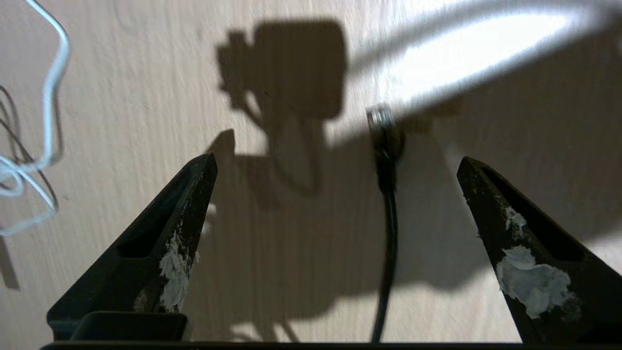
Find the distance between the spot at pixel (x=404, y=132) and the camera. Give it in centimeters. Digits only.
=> 16.6
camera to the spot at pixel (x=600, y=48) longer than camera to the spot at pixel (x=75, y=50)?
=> No.
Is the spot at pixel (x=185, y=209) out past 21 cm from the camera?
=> No.
